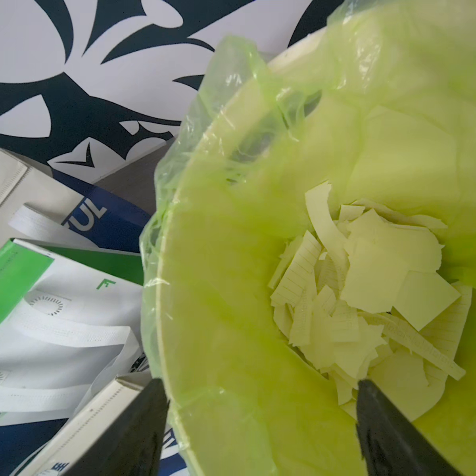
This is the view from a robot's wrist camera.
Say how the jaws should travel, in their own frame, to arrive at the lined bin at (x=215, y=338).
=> Left: 33 millimeters, down: 33 millimeters, forward: 56 millimeters.
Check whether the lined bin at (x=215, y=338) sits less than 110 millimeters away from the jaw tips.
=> Yes.
